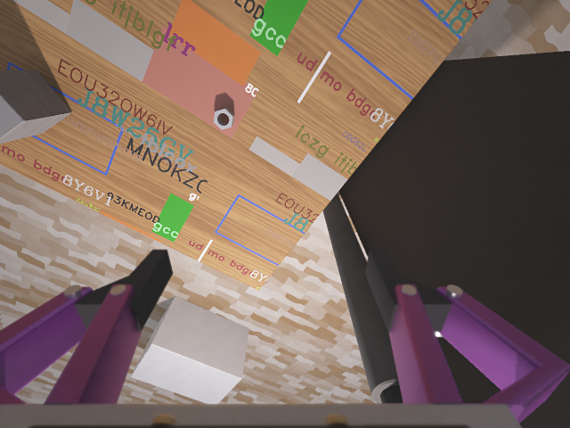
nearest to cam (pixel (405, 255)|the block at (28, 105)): The block at (28, 105)
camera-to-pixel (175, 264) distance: 153.2 centimeters
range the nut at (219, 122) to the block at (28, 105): 17.2 centimeters
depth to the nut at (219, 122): 29.4 centimeters
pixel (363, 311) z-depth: 62.6 centimeters
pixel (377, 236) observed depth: 83.6 centimeters
